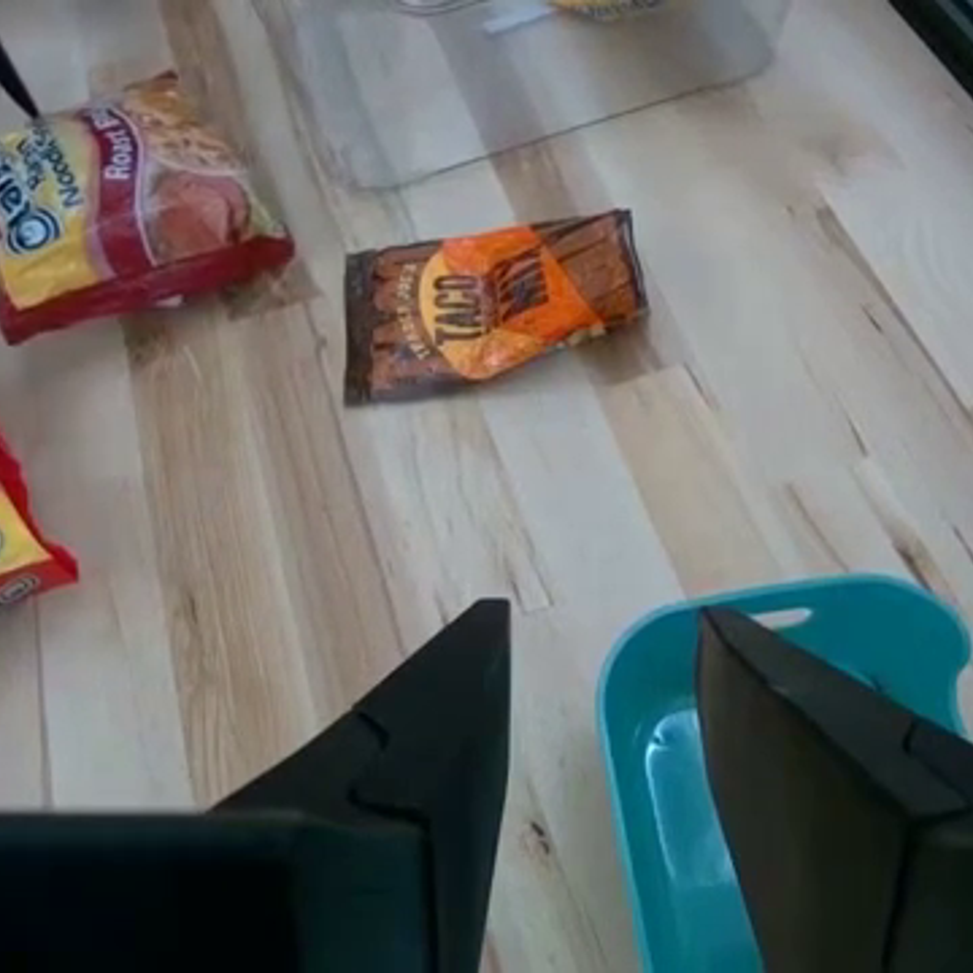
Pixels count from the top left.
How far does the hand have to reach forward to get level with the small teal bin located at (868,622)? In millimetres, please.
130mm.
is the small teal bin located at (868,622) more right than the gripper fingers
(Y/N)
Y.
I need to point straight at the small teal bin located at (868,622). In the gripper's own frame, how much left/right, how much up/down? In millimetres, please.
Right 89mm, down 71mm.
